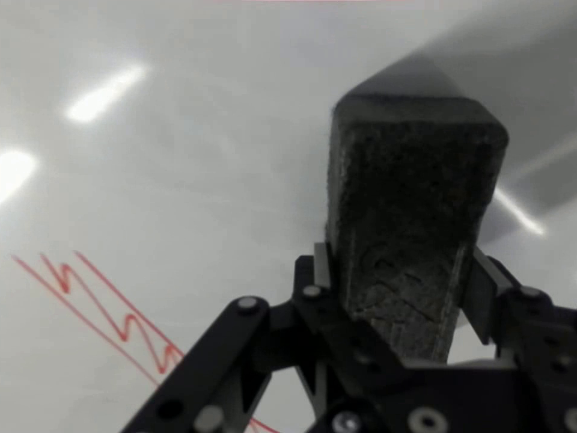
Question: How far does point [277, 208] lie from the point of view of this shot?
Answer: 16.1 centimeters

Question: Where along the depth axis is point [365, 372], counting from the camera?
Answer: 8.6 centimeters

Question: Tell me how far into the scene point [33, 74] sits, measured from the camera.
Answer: 13.9 centimeters

